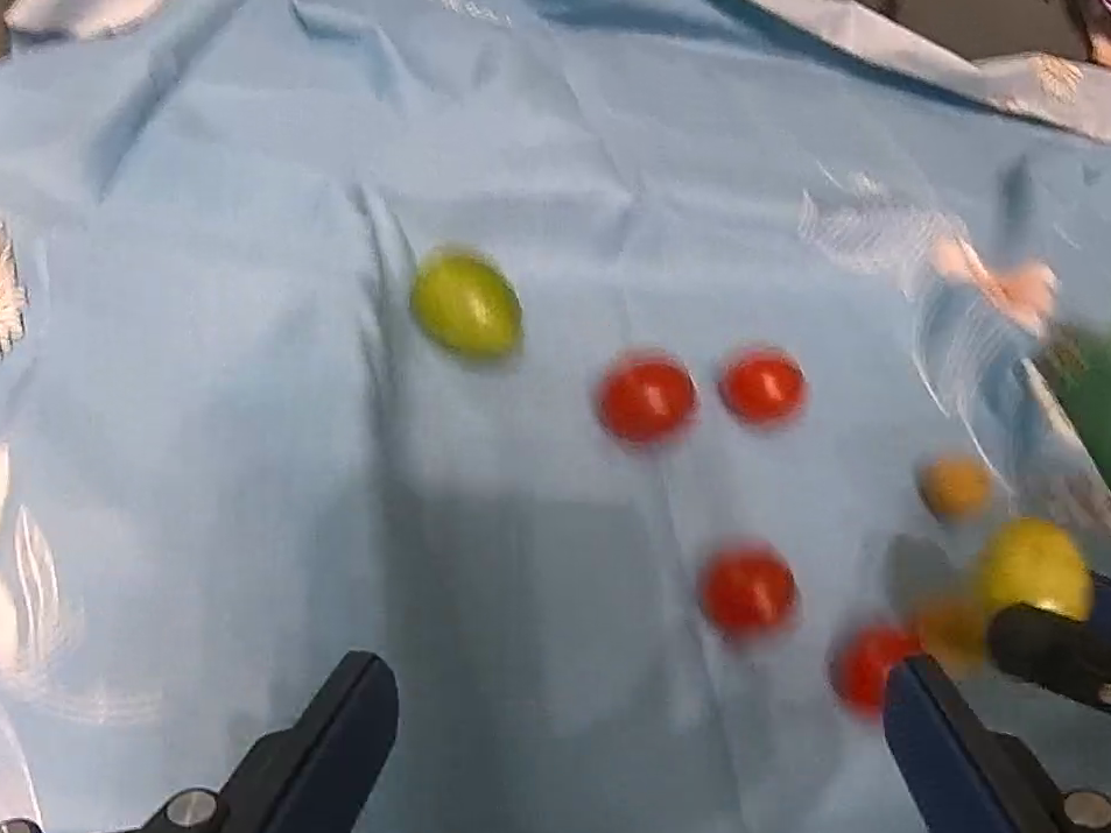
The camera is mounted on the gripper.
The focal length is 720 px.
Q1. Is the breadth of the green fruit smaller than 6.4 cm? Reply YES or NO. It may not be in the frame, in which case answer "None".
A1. YES

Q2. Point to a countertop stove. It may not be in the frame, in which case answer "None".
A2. None

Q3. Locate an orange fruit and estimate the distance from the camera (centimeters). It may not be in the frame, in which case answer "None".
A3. column 957, row 487, 26 cm

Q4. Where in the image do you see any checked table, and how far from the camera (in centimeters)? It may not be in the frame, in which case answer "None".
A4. None

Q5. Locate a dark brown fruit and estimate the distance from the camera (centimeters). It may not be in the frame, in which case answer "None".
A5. None

